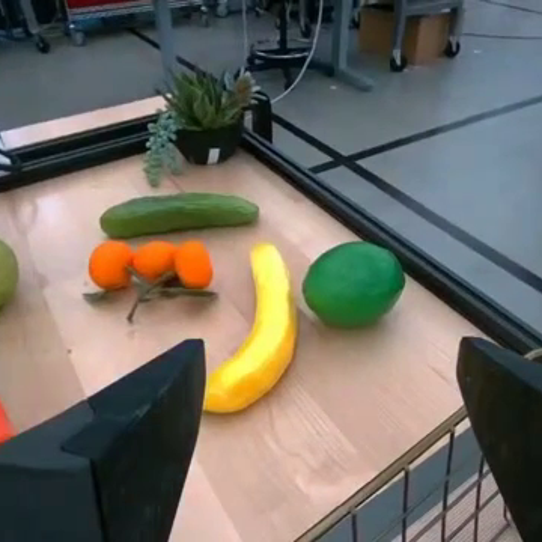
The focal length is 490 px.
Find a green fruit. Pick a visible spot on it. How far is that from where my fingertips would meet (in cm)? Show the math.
Where the fingertips would meet: pixel (330, 355), depth ≈ 10.9 cm
Green fruit: pixel (353, 285), depth ≈ 37.7 cm
Ahead = object depth - fingertip depth = 37.7 - 10.9 = 26.8 cm
Right of the fingertips ≈ 4.3 cm
Down from the fingertips ≈ -0.9 cm
Straight-line distance = √(ahead² + right² + down²) = √(26.8² + 4.3² + (-0.9)²) = 27.2 cm
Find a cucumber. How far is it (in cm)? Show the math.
Pixel: (149, 216)
Edge pixels: (99, 221), (254, 204)
Apparent span = √((254 - 99)² + (221 - 204)²) = 156 px
Real span ≈ 16.0 cm
Depth = focal length · real span / apparent span = 490 · 16.0 / 156 = 50.3 cm
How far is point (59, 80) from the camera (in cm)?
321.3
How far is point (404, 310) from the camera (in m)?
0.43
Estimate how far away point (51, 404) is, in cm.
35.6
